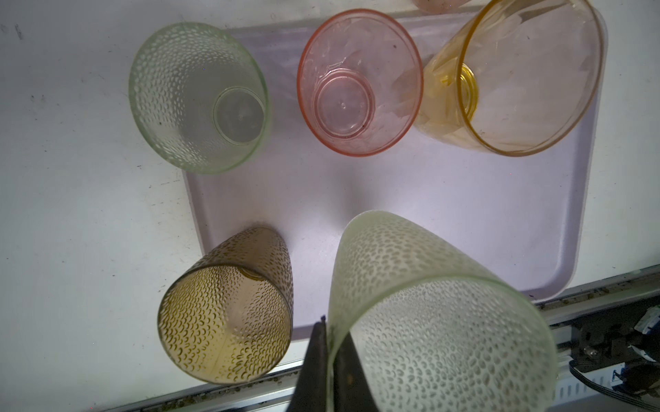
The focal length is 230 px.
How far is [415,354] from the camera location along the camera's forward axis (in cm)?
11.7

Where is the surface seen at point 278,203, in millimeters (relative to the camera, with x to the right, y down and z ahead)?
(-48, 3, 221)

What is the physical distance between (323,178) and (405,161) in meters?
0.080

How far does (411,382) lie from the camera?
0.360 feet

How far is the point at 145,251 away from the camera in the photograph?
224mm

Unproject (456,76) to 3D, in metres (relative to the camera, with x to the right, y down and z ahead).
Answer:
(0.068, -0.062, 0.123)

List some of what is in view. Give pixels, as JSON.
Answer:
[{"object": "tall frosted whitish tumbler", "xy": [428, 313]}, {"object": "pale green tumbler", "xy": [200, 96]}]

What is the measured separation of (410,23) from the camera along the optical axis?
195 mm

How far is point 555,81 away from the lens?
0.147m

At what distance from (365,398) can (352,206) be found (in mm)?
173

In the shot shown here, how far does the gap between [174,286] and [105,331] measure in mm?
196

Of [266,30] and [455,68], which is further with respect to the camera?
[266,30]

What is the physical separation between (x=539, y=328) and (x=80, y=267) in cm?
34.2

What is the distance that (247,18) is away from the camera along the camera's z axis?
189 mm

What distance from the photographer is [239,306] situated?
0.198 meters

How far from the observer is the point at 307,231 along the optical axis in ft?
0.750

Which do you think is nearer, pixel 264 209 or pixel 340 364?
pixel 340 364

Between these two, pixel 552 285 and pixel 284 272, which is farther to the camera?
pixel 552 285
